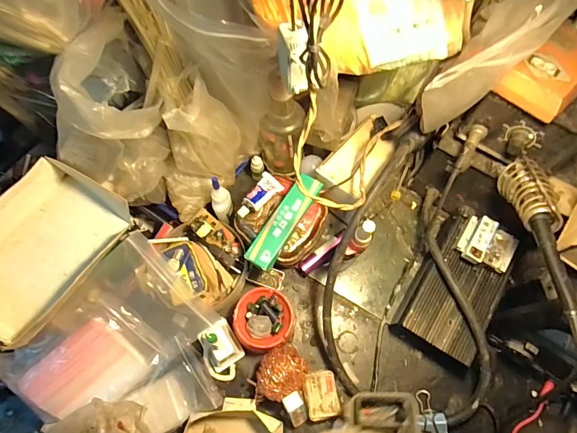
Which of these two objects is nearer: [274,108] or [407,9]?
[407,9]

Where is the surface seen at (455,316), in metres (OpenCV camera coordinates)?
(0.217, 0.130, 0.482)

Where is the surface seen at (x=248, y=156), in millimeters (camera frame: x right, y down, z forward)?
(-62, -92, 567)

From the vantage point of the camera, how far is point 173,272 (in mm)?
500

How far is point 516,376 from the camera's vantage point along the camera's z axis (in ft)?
1.685

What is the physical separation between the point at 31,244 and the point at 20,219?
3.4 centimetres

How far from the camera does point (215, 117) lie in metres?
0.445

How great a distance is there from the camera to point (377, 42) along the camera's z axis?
33.8cm

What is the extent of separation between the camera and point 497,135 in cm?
43.8

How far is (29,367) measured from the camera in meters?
0.450

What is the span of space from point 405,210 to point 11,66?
56.8 centimetres

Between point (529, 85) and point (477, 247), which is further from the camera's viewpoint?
point (477, 247)

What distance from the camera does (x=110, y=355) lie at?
1.547 ft

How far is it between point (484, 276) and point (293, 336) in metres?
0.271

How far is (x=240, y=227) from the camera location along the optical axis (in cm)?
52.5

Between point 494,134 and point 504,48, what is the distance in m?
0.141

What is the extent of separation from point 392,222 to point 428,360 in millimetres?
205

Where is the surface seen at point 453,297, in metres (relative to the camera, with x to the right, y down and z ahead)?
(0.213, 0.105, 0.481)

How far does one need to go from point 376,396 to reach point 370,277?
0.607 feet

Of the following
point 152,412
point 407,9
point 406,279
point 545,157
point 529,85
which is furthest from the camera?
point 406,279

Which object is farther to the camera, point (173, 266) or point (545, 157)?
point (173, 266)

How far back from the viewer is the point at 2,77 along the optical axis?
462mm

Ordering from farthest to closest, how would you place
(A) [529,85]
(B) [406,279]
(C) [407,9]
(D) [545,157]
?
(B) [406,279] > (D) [545,157] > (A) [529,85] > (C) [407,9]
